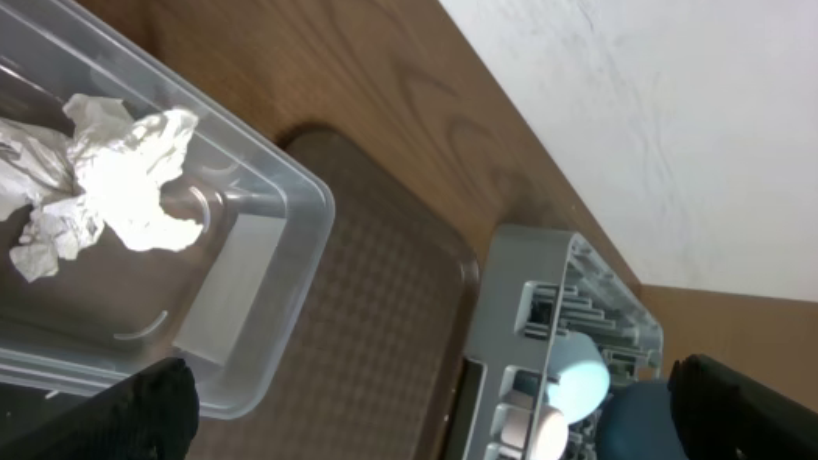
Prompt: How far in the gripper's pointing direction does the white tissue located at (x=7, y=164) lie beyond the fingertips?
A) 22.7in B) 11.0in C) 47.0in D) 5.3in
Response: D)

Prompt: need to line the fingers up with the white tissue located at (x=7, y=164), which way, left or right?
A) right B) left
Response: B)

